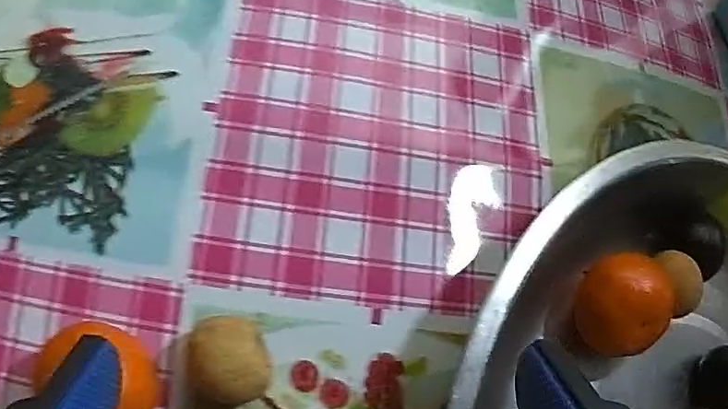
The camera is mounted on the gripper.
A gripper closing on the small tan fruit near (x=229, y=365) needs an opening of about 2.4cm.
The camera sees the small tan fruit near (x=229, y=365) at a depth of 14.9cm.
